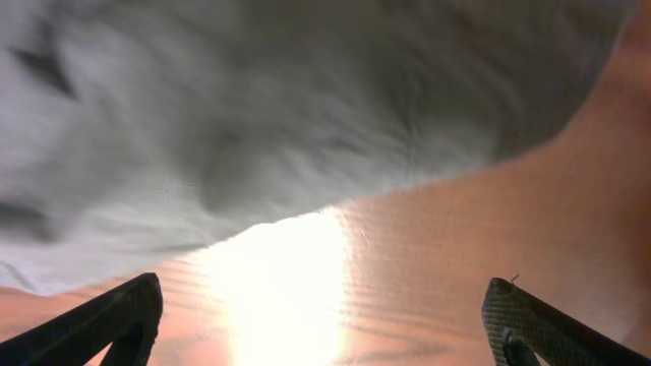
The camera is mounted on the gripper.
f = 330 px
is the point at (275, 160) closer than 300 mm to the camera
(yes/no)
yes
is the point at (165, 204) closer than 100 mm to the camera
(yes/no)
no
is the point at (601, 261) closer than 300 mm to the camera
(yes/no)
yes
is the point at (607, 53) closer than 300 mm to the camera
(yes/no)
yes
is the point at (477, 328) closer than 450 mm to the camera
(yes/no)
yes
